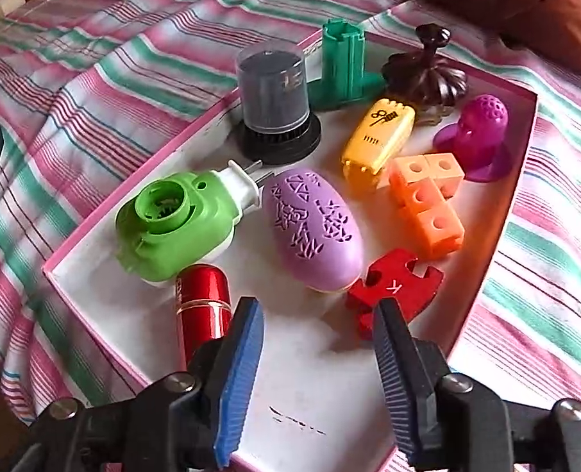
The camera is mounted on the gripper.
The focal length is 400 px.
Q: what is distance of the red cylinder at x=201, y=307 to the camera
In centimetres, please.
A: 17.2 cm
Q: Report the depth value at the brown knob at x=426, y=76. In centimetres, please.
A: 24.3 cm
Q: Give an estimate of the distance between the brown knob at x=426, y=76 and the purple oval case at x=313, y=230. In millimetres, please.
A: 145 mm
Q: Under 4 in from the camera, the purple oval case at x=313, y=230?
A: Nope
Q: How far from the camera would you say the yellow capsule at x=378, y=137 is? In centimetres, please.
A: 21.9 cm
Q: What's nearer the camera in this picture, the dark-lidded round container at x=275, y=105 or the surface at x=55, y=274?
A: The surface at x=55, y=274
